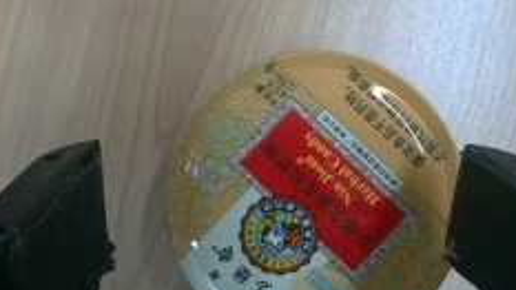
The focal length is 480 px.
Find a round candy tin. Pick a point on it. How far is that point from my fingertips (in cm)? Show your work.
Where the fingertips would meet: pixel (275, 189), depth ≈ 11.4 cm
Round candy tin: pixel (311, 182), depth ≈ 11.1 cm
Ahead = object depth − fingertip depth = 11.1 − 11.4 = -0.3 cm
Right of the fingertips ≈ 0.8 cm
Down from the fingertips ≈ -0.2 cm
Straight-line distance = √(ahead² + right² + down²) = √((-0.3)² + 0.8² + (-0.2)²) = 0.9 cm
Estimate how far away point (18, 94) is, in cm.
13.9
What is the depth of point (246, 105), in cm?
11.2
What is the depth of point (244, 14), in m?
0.137
